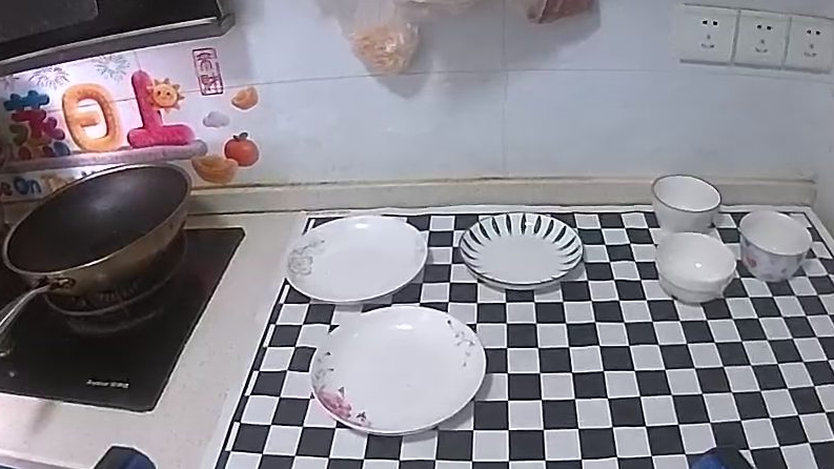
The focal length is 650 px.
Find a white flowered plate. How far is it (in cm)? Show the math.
Position in the image: (398, 368)
Edges: (309, 371), (486, 371)
Span in pixels = 486 − 309 = 177 px
True span ≈ 22.9 cm
Distance from the camera = focal length × true span ÷ span in pixels = 650 × 22.9 ÷ 177 = 84.1 cm
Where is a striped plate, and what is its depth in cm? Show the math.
Position in the image: (522, 252)
Edges: (459, 251), (583, 251)
Span in pixels = 583 − 459 = 124 px
True span ≈ 19.8 cm
Distance from the camera = focal length × true span ÷ span in pixels = 650 × 19.8 ÷ 124 = 103.8 cm
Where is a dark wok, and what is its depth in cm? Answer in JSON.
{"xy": [98, 231], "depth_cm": 102.2}
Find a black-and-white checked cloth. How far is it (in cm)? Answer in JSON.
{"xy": [627, 389], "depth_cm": 77.8}
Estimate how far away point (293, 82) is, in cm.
104.7
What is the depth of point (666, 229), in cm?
102.7
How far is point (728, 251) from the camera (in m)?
0.897
